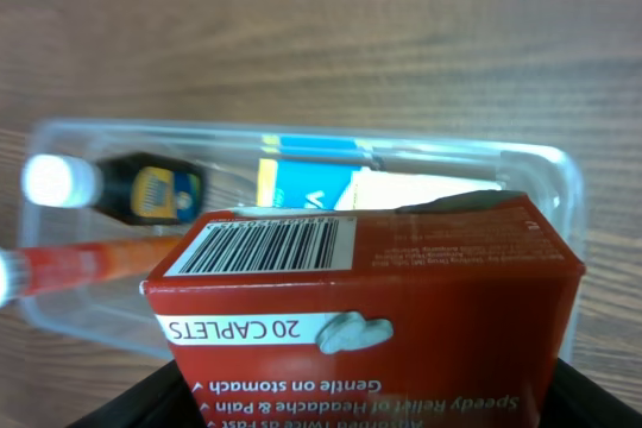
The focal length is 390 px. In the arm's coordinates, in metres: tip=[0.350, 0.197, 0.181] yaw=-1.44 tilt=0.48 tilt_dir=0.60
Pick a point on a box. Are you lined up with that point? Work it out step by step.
Box: pixel (358, 319)
Going straight down, the gripper lands at: (363, 354)
Error right in the image: about 0.009 m
Error up in the image: about 0.019 m
Image right, in the arm's axes = (cos(yaw), sin(yaw)) = (cos(-1.44), sin(-1.44)) = (0.130, -0.991)
Image up, in the arm's axes = (-sin(yaw), cos(yaw)) = (0.991, 0.130)
Move = error right * image right + error up * image up = 0.009 * (0.130, -0.991) + 0.019 * (0.991, 0.130) = (0.020, -0.006) m
New position = tip + move = (0.350, 0.197) + (0.020, -0.006) = (0.370, 0.191) m
Length of the move = sqrt(0.020^2 + (-0.006)^2) = 0.021 m
Lined up (within 0.02 m)? 0.021 >= 0.02, so no
